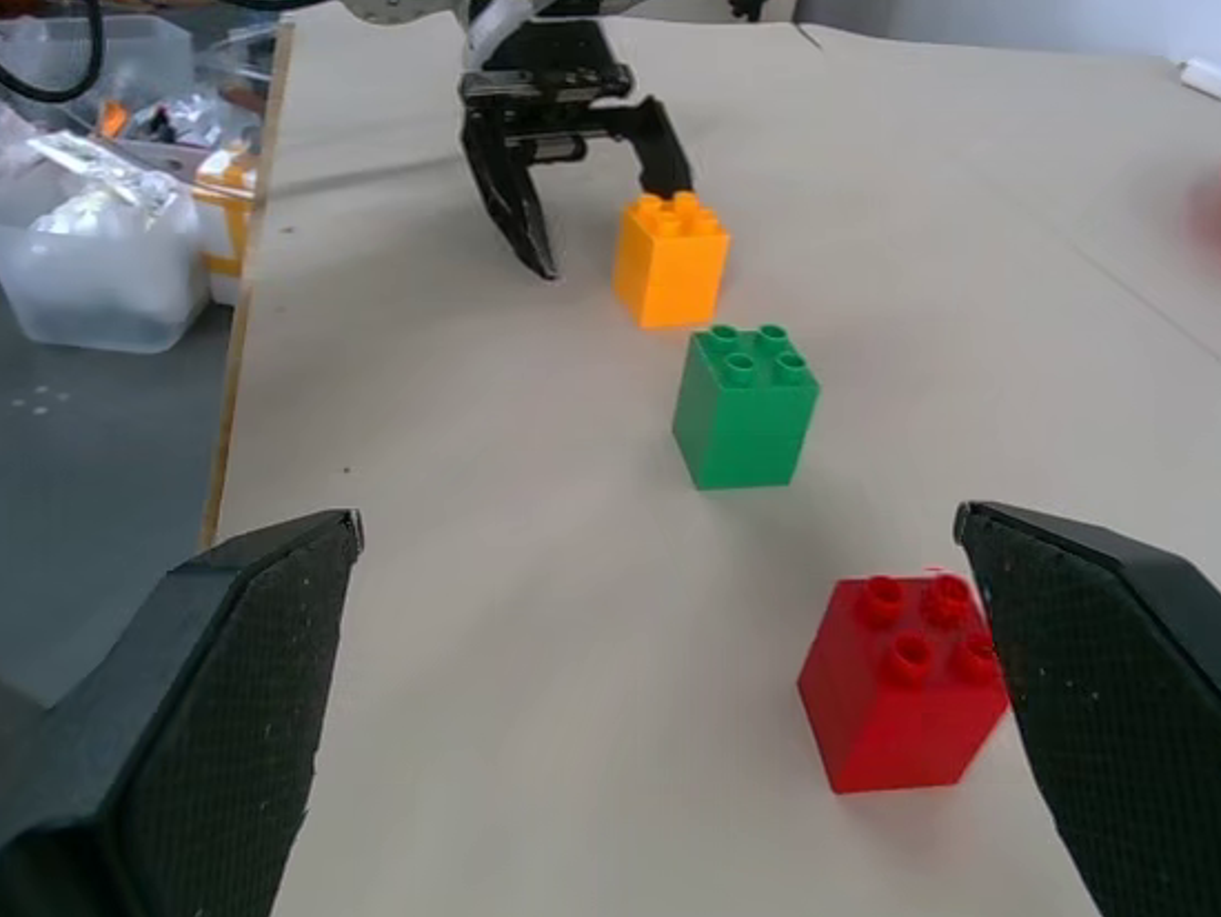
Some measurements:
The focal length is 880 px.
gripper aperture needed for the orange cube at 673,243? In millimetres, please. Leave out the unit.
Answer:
41
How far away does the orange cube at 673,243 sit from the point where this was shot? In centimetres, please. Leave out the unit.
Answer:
31.8
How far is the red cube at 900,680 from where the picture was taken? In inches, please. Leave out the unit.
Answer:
6.9
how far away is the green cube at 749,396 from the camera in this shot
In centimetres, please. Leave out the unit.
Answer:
24.8
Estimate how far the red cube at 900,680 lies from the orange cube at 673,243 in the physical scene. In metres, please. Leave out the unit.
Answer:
0.192
